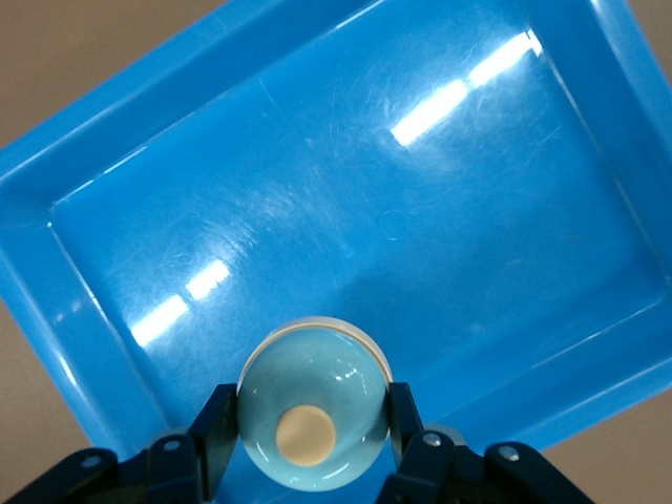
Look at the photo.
Compute the depth of pixel (68, 403) in camera coordinates. (Unit: inches) Digits only.
Answer: 8.1
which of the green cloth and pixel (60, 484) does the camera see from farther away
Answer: not in the image
Where in the image can you see a blue bell?
Answer: (312, 403)
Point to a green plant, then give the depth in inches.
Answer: green plant not found
